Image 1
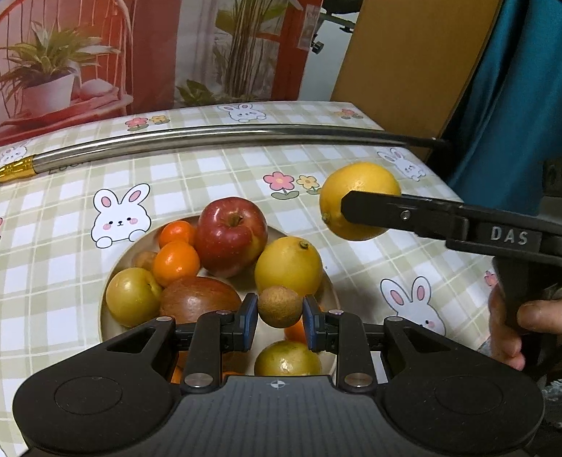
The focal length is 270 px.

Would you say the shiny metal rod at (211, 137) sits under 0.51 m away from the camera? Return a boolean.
True

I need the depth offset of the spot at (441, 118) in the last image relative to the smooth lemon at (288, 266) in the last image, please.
0.364 m.

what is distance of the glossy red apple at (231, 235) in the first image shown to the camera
0.179 m.

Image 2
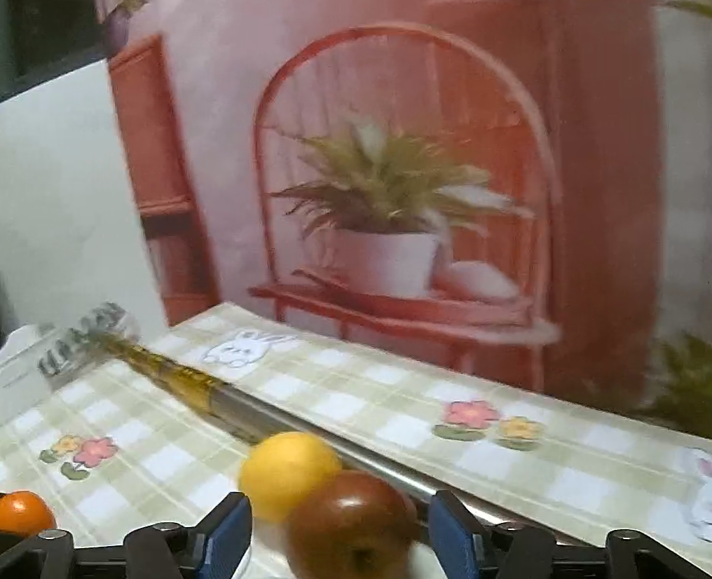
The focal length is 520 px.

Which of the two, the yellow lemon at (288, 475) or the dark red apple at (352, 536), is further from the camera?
The yellow lemon.

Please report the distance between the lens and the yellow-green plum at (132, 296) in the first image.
0.143 m.

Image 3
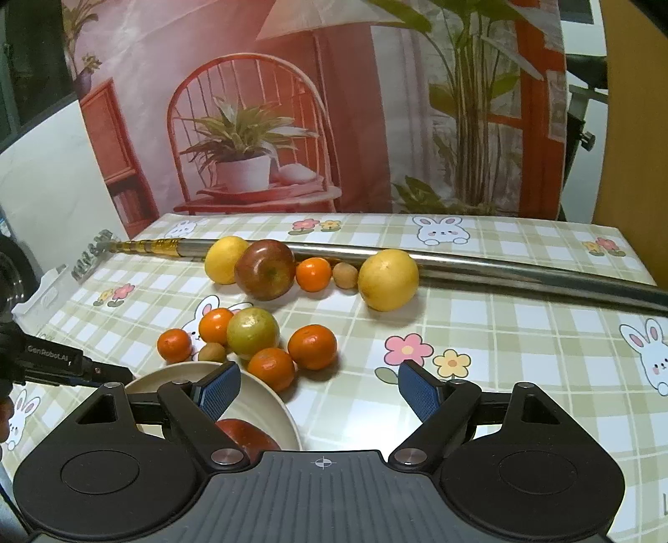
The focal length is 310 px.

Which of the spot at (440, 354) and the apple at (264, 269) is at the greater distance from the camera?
The apple at (264, 269).

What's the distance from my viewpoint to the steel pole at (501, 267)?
0.272 m.

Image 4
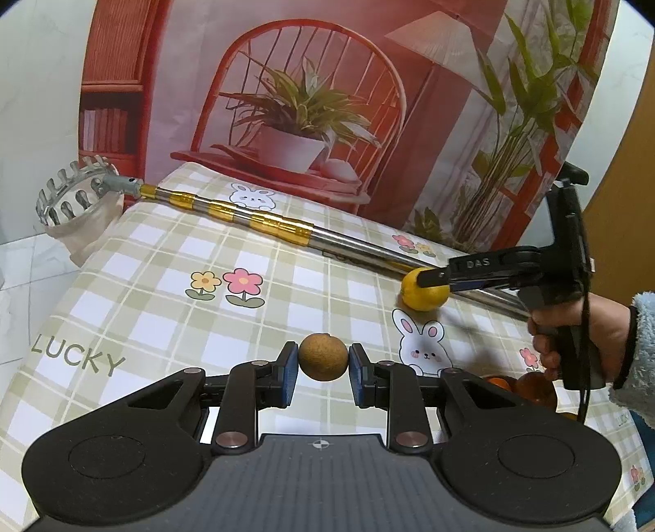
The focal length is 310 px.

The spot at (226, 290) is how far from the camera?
0.279 m.

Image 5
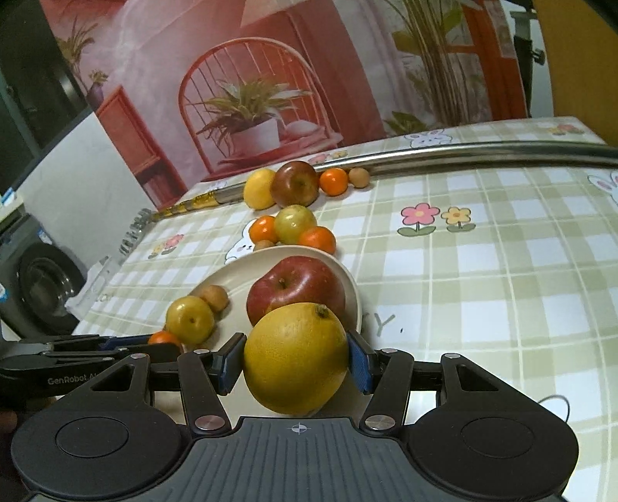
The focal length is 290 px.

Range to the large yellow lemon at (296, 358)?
0.106 m.

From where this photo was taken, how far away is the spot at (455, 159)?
0.314 m.

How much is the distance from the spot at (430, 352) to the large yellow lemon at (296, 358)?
0.111 m.

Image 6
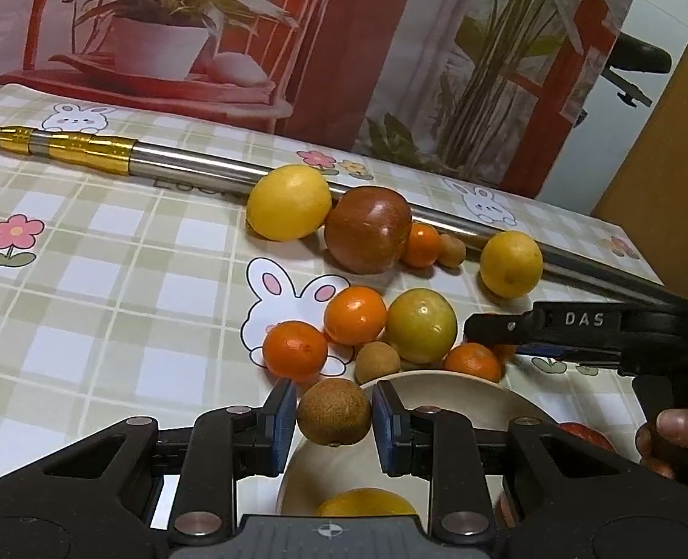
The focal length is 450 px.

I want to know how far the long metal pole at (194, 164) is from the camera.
0.333 m.

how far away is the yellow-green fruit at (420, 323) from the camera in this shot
0.265 m.

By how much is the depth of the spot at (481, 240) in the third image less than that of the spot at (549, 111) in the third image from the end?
0.165 m.

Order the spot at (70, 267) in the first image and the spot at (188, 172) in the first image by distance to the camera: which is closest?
The spot at (70, 267) in the first image.

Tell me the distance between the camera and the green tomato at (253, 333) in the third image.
0.254 m.

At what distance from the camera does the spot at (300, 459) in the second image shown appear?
0.269 m.

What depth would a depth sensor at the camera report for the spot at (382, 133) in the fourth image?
0.595 m.

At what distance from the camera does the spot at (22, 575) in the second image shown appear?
0.064 m.

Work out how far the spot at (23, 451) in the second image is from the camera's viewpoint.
0.392 m.

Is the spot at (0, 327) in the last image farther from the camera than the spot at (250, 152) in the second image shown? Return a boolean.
False

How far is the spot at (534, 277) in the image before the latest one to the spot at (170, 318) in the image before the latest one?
0.307 m.

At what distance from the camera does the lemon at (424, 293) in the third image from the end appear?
0.325 m.

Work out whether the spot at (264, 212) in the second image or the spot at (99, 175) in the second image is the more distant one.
The spot at (99, 175) in the second image.

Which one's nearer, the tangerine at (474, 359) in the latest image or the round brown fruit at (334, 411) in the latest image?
The round brown fruit.

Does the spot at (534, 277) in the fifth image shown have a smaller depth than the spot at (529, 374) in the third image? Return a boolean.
True

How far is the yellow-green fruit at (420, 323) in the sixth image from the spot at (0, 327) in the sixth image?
0.246 m.

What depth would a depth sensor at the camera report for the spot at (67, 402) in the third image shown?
0.253 m.

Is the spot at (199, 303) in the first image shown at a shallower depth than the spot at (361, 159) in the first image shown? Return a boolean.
True

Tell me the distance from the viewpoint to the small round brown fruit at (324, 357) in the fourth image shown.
0.132 m.

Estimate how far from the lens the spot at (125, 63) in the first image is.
0.455 m.

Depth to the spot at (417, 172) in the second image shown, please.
0.584 m.

